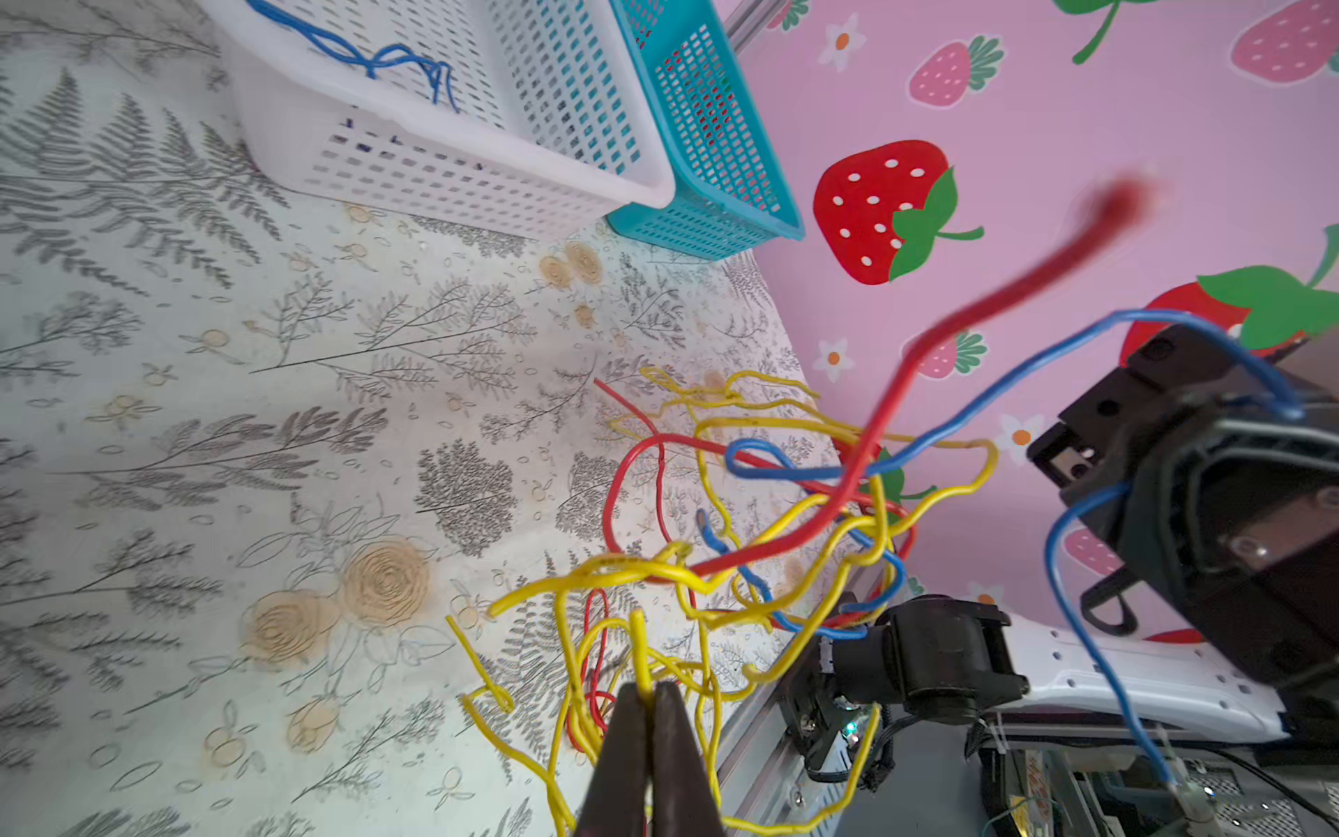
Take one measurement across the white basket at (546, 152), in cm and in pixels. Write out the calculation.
Real span: about 24.4 cm
Edge pixels: (240, 119), (653, 119)
Span in pixels = 653 - 240 = 413 px
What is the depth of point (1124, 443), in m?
0.12
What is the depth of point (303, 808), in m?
0.18
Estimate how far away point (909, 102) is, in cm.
60.3
